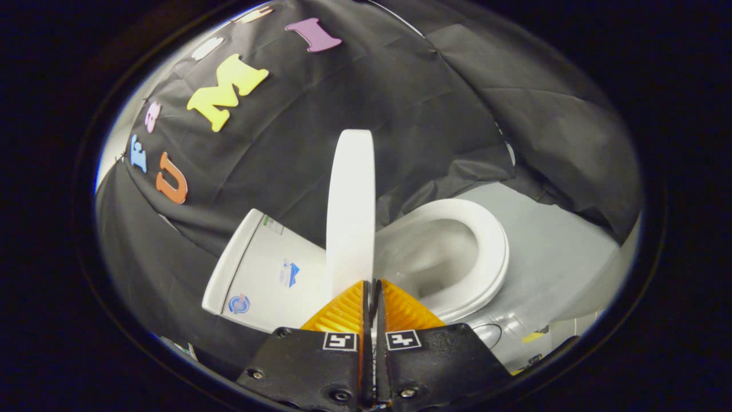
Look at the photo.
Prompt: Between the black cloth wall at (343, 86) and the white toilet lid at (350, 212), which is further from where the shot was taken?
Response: The black cloth wall.

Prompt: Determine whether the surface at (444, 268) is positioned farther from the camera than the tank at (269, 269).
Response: Yes.

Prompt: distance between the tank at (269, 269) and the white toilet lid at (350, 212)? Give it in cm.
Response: Roughly 36.1 cm.

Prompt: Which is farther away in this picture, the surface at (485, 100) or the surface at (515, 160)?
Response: The surface at (515, 160).

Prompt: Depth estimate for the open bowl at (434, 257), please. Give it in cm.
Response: Roughly 55.0 cm.

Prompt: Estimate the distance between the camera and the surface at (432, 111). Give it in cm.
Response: Roughly 80.5 cm.

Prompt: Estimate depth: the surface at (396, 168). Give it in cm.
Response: Roughly 103.8 cm.

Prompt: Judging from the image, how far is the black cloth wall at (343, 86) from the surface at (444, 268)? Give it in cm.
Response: Roughly 94.1 cm.

